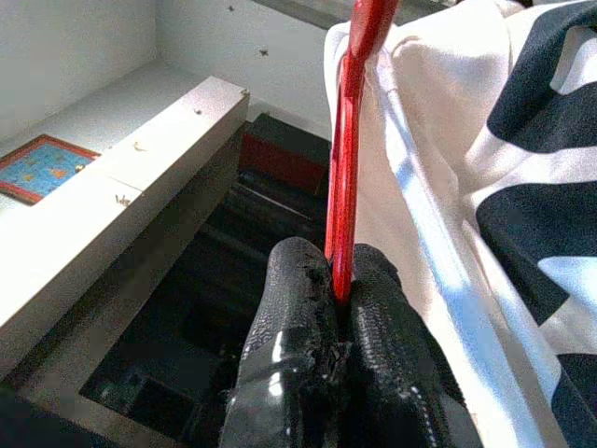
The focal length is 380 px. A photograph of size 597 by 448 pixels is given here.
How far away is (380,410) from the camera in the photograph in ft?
0.182

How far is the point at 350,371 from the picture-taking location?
6.1 cm

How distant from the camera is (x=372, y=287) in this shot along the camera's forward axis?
7.2cm

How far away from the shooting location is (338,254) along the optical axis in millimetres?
73

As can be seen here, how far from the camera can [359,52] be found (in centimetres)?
7.5

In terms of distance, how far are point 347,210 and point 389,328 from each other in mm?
23

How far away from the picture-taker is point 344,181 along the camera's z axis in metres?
0.073

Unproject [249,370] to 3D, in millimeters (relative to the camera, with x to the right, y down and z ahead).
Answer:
(-8, 23, 59)

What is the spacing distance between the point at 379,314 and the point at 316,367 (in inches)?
0.61

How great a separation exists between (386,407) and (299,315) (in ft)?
0.062

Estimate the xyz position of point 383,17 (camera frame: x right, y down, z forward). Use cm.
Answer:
(1.6, -3.8, 6.8)

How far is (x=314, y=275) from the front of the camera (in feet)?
0.237

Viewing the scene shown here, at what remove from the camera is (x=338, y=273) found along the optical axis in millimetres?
73

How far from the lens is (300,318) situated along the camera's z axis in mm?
62

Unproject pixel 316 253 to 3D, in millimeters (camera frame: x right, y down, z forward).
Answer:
(4, 6, 81)
